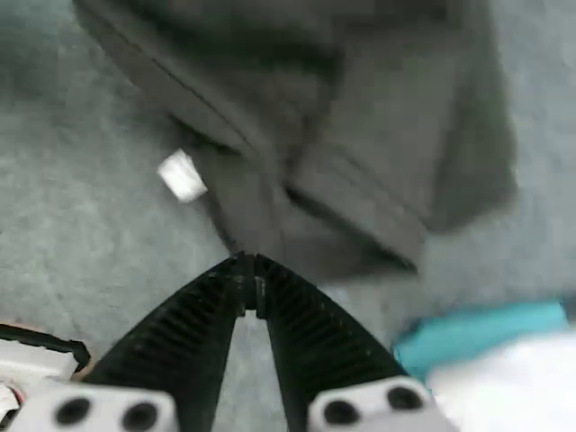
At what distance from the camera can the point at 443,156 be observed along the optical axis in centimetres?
19.9

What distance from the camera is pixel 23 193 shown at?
0.667ft

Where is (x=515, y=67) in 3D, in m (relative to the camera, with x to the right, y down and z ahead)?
(0.107, -0.066, 0.189)

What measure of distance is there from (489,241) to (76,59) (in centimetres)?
22.4

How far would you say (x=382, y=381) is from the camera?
0.082 metres

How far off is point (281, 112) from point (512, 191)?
127 millimetres

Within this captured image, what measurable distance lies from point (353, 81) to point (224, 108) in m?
0.059

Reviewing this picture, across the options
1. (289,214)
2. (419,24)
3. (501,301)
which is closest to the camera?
(419,24)

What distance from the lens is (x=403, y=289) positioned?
235mm

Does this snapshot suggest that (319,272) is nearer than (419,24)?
No

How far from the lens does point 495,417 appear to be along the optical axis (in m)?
0.214

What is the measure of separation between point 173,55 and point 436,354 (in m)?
0.206

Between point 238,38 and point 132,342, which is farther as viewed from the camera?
point 238,38

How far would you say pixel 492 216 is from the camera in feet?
0.719

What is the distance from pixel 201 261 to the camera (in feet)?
0.731

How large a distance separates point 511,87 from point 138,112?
17.5cm

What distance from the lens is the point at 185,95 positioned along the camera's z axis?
0.183 m

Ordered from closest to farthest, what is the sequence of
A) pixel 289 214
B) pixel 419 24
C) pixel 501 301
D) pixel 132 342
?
pixel 132 342
pixel 419 24
pixel 289 214
pixel 501 301

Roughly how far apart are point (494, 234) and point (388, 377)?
169 mm

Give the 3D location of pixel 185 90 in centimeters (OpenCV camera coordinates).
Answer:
(-4.3, -5.3, 18.2)

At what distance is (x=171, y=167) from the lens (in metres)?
0.196

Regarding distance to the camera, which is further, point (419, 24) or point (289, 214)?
point (289, 214)

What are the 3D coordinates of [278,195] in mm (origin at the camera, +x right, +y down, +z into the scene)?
(-2, -7, 201)
